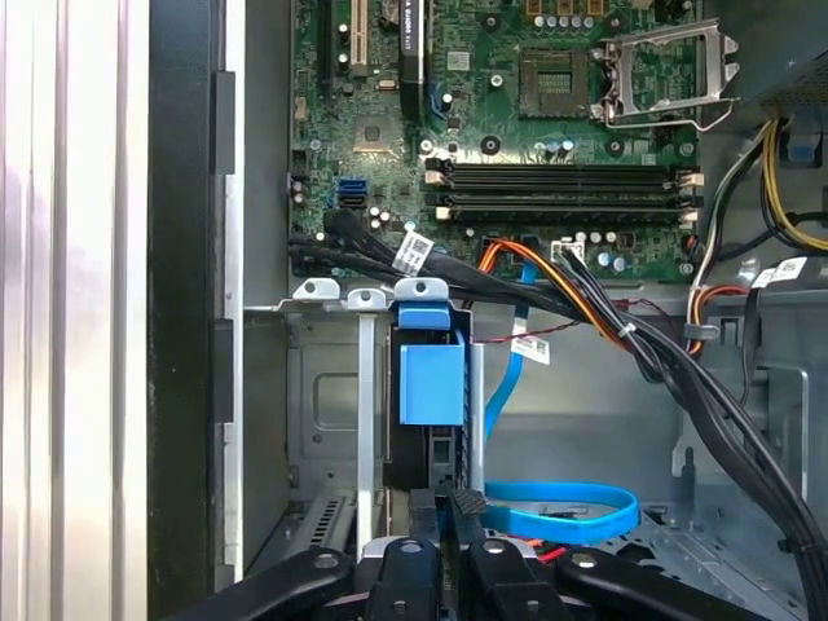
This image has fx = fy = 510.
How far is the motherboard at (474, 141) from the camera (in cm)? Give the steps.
Actual span ≈ 24.3 cm
Opposite edges: (293, 141), (695, 141)
Apparent span = 695 - 293 = 402 px
Distance from the camera = focal length * actual span / apparent span = 510 * 24.3 / 402 = 30.8 cm
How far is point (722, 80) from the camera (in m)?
0.28
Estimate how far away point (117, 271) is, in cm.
32.9
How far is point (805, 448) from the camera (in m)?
0.22
